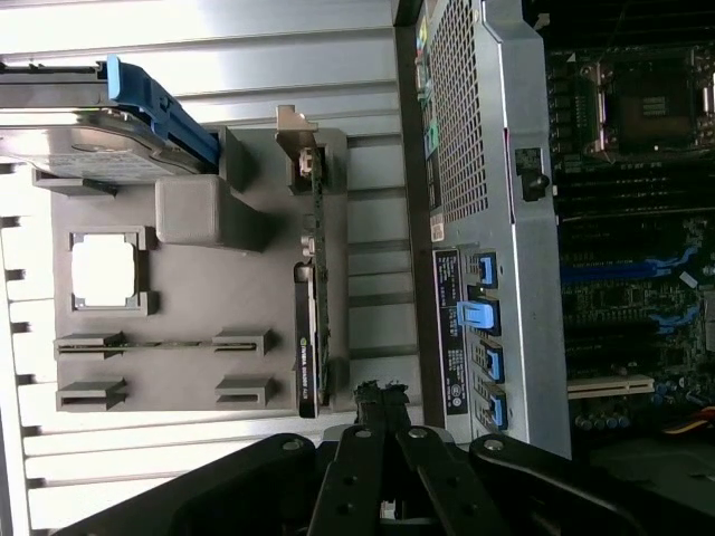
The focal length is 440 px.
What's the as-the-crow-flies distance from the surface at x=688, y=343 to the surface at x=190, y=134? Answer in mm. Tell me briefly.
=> Measured point to point, the surface at x=688, y=343 and the surface at x=190, y=134 are 365 mm apart.
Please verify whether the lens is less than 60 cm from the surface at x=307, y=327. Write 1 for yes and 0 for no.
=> 1
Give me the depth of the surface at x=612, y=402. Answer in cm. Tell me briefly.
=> From the lens, the surface at x=612, y=402 is about 31.4 cm away.
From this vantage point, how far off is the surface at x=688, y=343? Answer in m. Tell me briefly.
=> The camera sees the surface at x=688, y=343 at a depth of 0.317 m.
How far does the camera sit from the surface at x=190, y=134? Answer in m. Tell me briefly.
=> The surface at x=190, y=134 lies at roughly 0.241 m from the camera.
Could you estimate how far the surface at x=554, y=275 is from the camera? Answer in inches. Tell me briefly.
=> The estimated depth of the surface at x=554, y=275 from the camera is 6.4 in.
